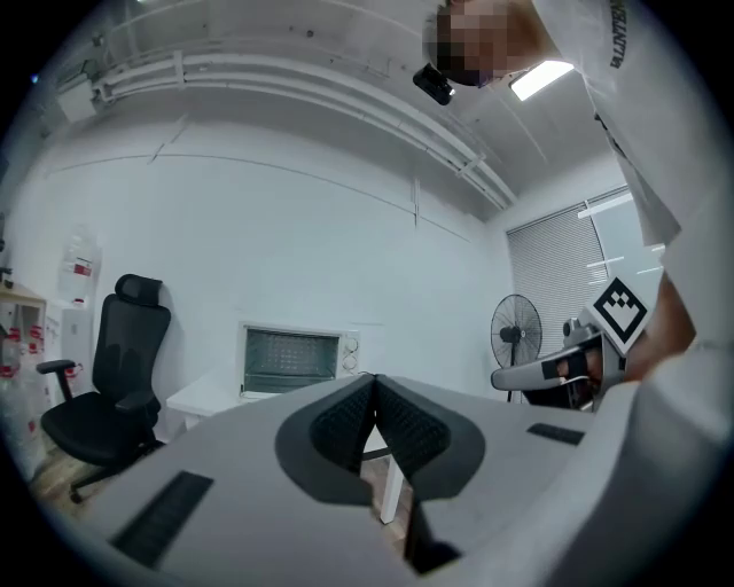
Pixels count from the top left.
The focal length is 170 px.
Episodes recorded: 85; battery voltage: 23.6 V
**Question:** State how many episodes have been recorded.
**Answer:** 85 episodes

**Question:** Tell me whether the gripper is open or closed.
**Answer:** The gripper looks closed, with its finger tips together.

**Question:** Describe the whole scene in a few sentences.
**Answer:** The room has white walls, with pipes running along the top and a window with blinds on the right. A black office chair stands on the left near some clear plastic bottles, and a toaster oven sits on a white surface in the middle. On the right, a person in a white top holds a device with a black-and-white square marker, and a black fan stands behind it.

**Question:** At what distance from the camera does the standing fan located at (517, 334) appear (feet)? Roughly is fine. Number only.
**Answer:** 4

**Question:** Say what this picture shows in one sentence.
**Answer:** A wide-angle view past a gripper's dark fingers shows a white room with an office chair, a toaster oven, a fan and a person standing on the right.

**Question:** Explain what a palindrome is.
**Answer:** A palindrome is a word or phrase that reads the same forwards and backwards, such as "level".

